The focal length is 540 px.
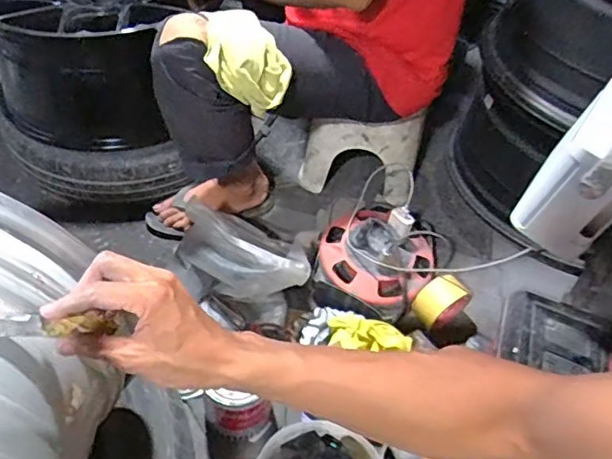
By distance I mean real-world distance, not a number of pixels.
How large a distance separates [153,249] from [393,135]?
522 mm

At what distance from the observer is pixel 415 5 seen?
82.5 cm

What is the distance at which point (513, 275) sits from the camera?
105.3cm

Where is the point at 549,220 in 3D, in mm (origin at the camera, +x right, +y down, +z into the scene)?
(308, -13, 699)

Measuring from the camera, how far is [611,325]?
0.79 meters

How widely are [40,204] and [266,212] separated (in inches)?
18.44

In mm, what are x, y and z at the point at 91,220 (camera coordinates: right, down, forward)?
(-449, -19, 1098)

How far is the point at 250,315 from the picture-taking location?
3.037ft

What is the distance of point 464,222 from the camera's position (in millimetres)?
1142

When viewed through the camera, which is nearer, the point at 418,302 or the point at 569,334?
the point at 569,334

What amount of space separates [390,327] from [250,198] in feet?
1.24

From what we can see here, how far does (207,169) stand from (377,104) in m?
0.31

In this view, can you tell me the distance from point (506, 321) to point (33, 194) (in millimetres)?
912

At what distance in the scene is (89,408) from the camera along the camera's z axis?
19.53 inches

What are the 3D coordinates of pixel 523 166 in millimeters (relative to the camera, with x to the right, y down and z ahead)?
(407, -119, 1024)

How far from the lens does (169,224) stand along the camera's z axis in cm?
104.6

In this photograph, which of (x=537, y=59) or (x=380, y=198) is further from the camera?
(x=380, y=198)

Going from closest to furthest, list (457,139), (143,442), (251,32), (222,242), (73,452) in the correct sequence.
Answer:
(73,452)
(143,442)
(251,32)
(222,242)
(457,139)

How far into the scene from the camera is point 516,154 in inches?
40.51

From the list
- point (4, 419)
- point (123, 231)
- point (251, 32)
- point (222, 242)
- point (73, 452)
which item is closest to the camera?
point (4, 419)

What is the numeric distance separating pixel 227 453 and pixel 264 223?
45.2 centimetres

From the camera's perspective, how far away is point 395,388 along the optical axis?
1.375ft

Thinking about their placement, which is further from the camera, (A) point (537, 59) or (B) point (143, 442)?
(A) point (537, 59)
